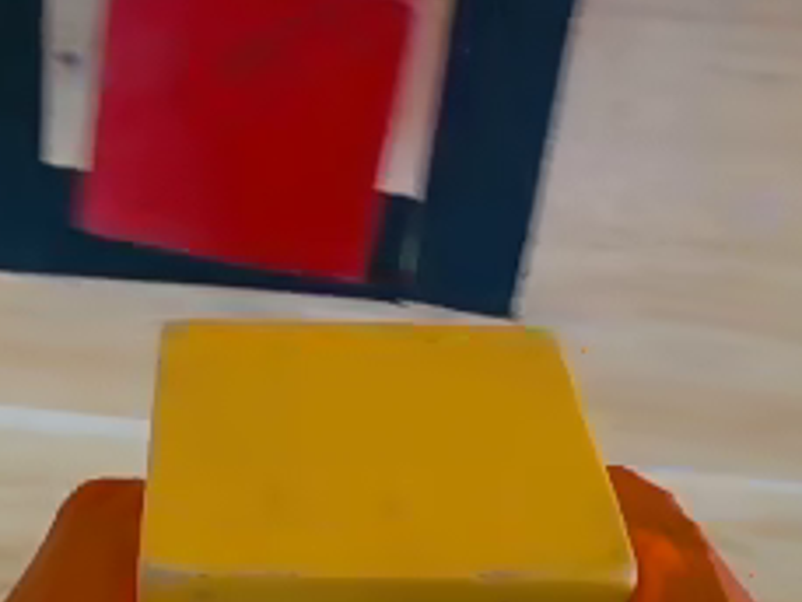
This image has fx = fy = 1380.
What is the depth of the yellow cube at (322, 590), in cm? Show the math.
Actual size ≈ 4.0 cm
Edge pixels: (137, 586), (628, 597)
Size in the image = √((628 − 137)² + (597 − 586)²) = 491 px
Distance = focal length × actual size / size in the image = 1380 × 4.0 / 491 = 11.2 cm
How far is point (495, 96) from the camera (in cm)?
21.9
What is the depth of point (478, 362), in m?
0.135
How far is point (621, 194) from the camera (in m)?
0.227
